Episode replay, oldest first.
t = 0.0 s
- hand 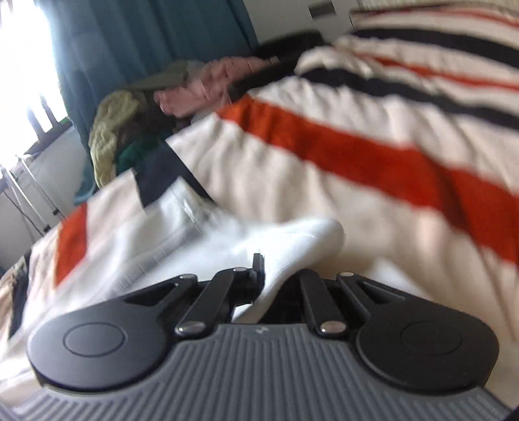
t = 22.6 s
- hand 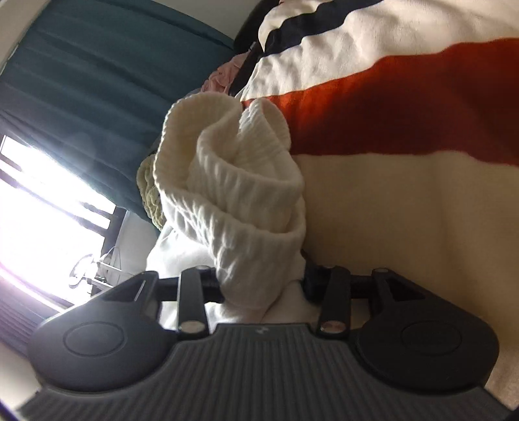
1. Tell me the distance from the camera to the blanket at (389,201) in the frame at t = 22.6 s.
11.7 centimeters
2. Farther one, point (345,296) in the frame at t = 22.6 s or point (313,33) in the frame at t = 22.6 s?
point (313,33) in the frame at t = 22.6 s
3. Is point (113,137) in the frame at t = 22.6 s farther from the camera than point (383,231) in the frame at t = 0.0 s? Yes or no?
yes
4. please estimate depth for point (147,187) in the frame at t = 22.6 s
125.0 centimeters
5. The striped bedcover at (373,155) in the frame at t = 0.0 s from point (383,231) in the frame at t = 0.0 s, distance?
10.8 centimeters
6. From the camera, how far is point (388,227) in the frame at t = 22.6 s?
11.2 centimeters
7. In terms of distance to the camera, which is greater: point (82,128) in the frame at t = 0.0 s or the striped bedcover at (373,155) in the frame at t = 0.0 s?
point (82,128) in the frame at t = 0.0 s
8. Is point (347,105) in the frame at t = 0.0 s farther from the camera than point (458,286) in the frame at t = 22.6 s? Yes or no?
yes
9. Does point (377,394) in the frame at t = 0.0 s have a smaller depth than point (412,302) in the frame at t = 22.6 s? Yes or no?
yes
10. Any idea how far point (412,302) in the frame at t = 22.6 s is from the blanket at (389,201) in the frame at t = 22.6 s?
6.9 centimeters
